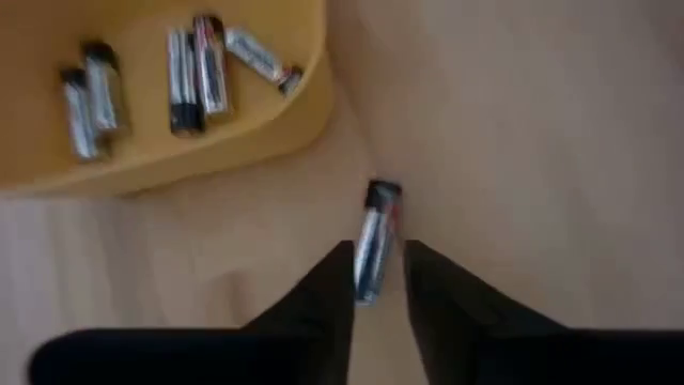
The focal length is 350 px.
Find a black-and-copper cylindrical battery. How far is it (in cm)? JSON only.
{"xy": [186, 118], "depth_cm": 15.9}
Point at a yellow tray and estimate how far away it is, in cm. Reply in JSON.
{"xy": [276, 123], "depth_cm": 11.9}
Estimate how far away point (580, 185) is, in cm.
13.3
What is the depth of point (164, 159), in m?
0.121
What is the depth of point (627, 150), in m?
0.131
